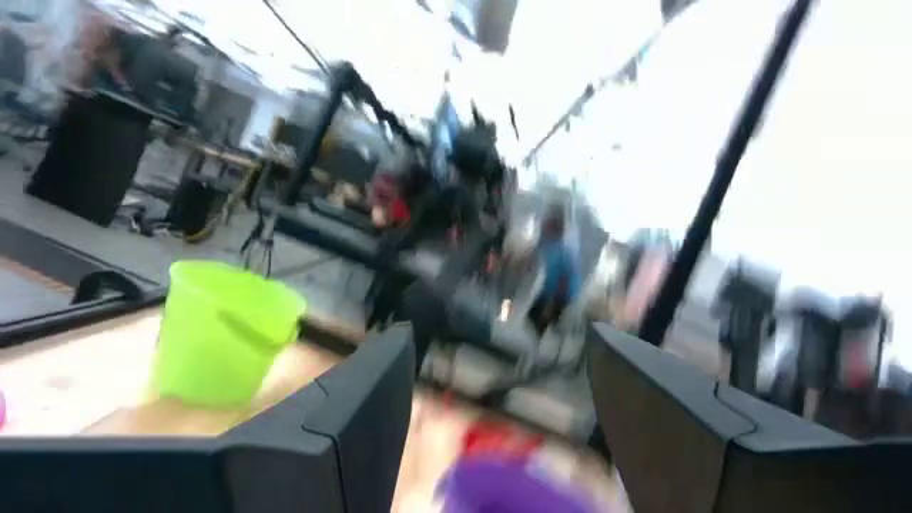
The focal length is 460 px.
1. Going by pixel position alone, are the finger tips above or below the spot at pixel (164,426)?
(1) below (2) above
2
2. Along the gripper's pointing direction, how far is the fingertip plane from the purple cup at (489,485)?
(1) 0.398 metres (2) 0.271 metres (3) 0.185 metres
3
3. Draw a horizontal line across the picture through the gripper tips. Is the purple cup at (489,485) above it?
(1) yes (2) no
2
